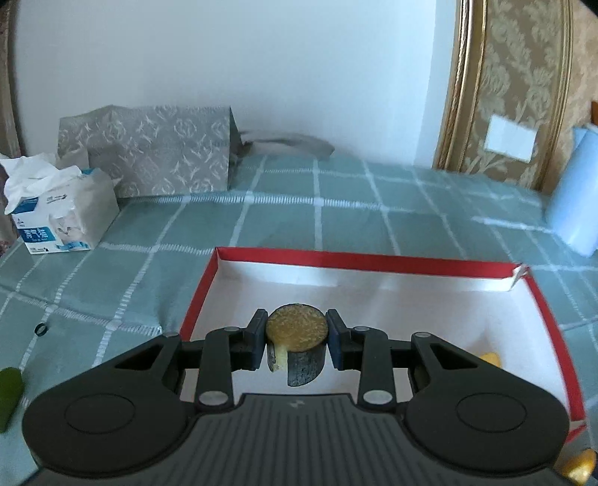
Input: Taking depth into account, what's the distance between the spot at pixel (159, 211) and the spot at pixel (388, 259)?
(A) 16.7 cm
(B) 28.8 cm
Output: B
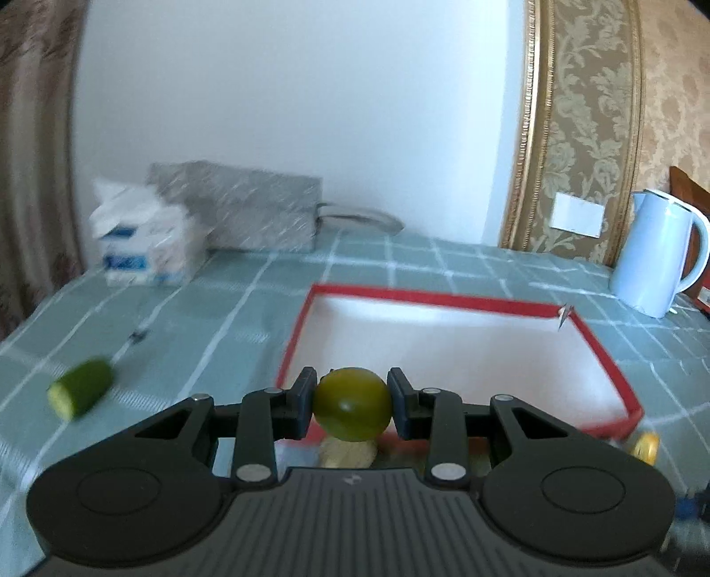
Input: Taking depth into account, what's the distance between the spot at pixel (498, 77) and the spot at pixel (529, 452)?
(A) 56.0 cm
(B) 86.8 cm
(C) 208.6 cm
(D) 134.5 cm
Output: B
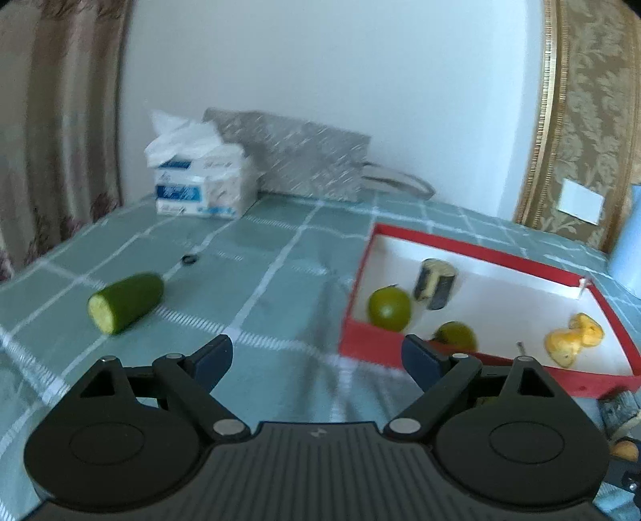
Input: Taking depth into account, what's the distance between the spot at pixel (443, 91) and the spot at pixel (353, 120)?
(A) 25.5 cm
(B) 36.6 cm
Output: A
